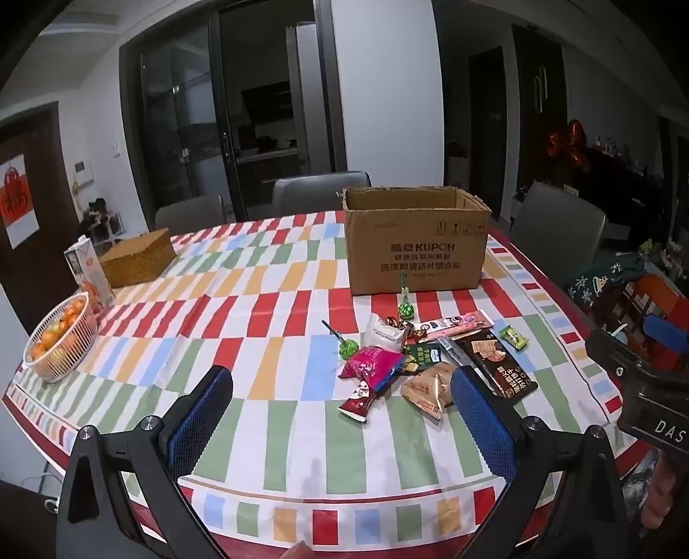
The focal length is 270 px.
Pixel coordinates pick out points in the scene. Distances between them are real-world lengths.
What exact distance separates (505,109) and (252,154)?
3.282m

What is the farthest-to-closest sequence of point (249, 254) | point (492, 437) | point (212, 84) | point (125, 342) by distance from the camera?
point (212, 84), point (249, 254), point (125, 342), point (492, 437)

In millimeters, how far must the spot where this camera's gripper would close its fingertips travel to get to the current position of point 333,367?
207

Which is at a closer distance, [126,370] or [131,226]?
[126,370]

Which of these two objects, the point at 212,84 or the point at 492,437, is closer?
the point at 492,437

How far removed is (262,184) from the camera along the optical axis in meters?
3.294

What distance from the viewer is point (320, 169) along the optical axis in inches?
63.24

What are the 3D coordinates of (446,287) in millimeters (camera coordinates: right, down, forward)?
(181, -10, 429)

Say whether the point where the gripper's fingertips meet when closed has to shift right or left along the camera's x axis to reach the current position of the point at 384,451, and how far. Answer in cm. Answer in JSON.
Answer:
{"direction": "right", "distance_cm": 4.4}

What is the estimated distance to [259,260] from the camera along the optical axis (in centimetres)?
59.0

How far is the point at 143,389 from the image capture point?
0.977 ft

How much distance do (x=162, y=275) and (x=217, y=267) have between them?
0.600ft

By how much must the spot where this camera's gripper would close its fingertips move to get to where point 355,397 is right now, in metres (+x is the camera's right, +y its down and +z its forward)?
(0.016, 0.079, 0.139)

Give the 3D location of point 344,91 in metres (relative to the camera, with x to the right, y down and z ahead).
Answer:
(0.020, -1.107, 1.151)

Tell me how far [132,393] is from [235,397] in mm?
186

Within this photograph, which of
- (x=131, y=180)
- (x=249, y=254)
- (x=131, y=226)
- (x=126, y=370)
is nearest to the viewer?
(x=126, y=370)

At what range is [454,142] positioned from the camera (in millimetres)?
3033

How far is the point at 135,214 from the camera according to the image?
1.537m

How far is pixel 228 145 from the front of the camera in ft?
4.572

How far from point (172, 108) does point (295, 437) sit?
6.698 feet

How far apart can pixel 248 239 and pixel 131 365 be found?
0.470m

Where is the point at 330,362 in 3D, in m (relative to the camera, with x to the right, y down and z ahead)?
(-0.014, 0.090, 0.335)

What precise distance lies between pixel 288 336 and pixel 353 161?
1320 mm

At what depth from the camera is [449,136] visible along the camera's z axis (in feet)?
9.990

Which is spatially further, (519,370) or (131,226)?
(131,226)

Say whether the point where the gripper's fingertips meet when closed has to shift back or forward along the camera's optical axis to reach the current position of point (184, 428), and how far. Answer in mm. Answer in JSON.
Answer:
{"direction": "back", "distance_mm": 67}

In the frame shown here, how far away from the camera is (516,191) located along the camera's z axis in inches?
81.11
